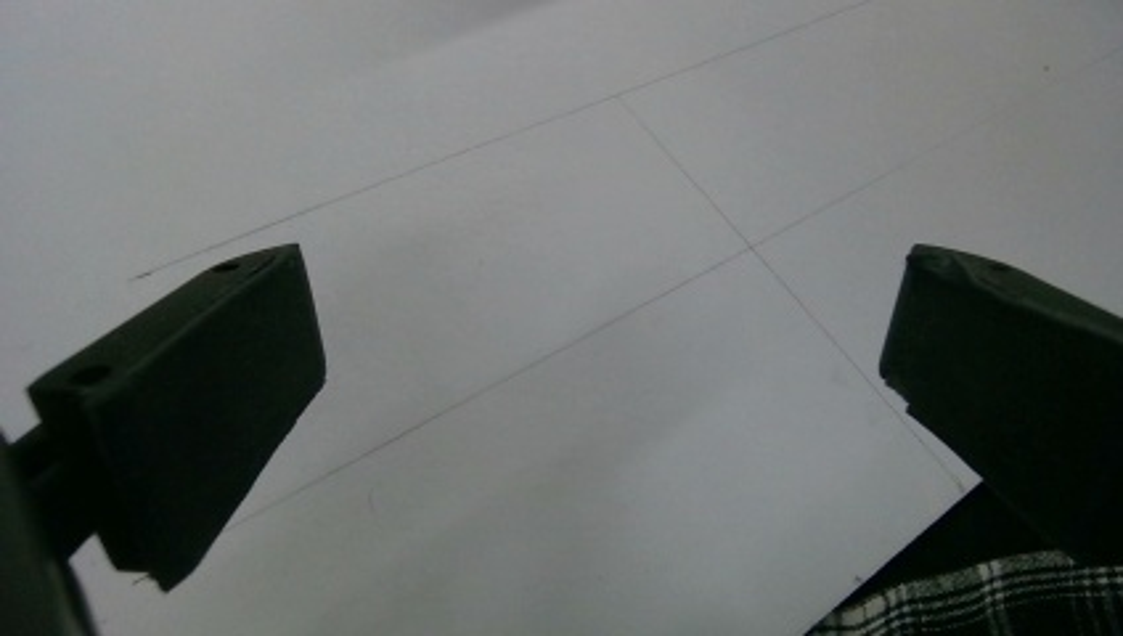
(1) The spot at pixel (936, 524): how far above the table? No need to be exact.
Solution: It's 0 cm up.
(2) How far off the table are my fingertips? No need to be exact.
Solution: The tips are 8 cm up.
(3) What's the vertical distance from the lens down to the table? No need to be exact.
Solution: The camera is at 17 cm.
